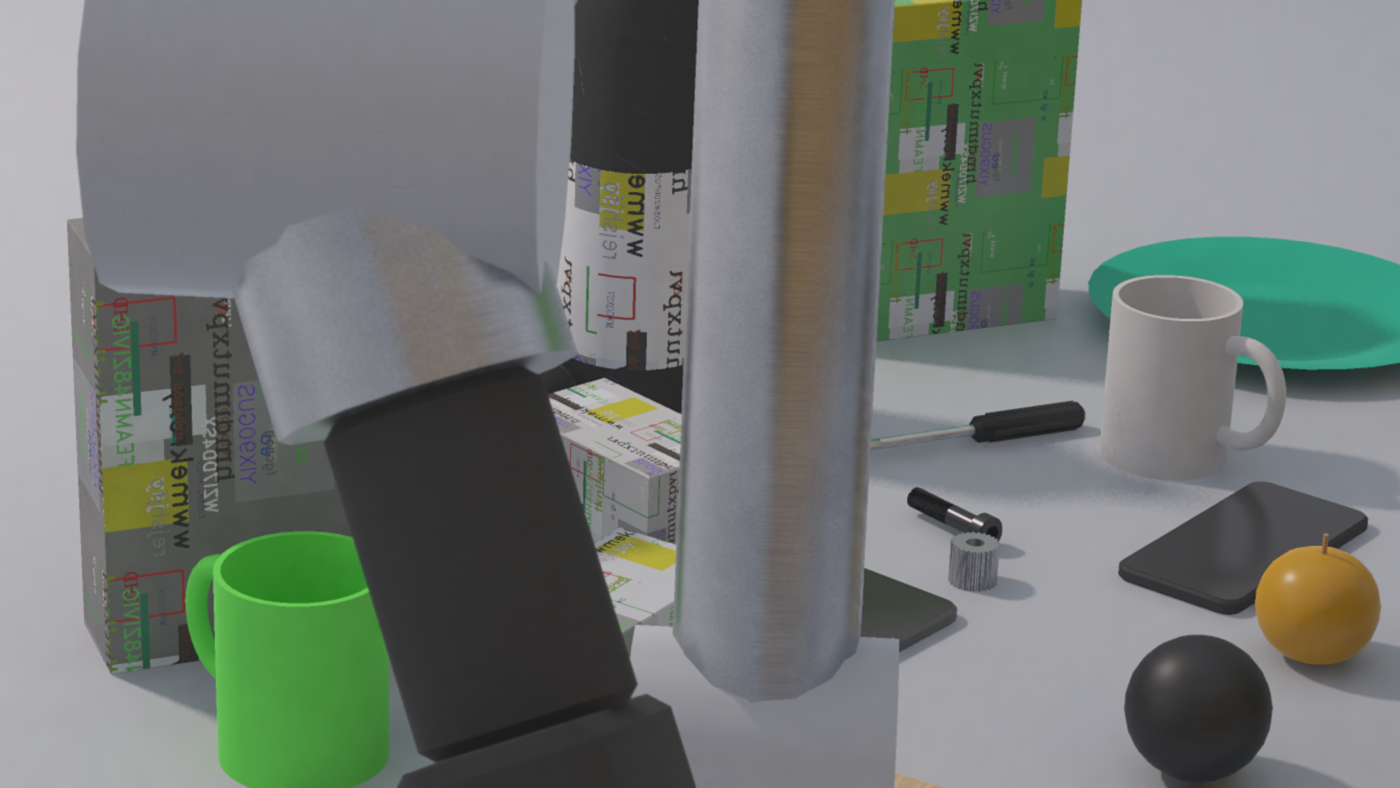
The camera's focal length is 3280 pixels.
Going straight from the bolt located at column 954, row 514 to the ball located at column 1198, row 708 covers 0.29 metres.
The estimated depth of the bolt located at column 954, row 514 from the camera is 1.73 metres.
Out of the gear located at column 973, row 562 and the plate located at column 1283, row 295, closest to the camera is the gear.
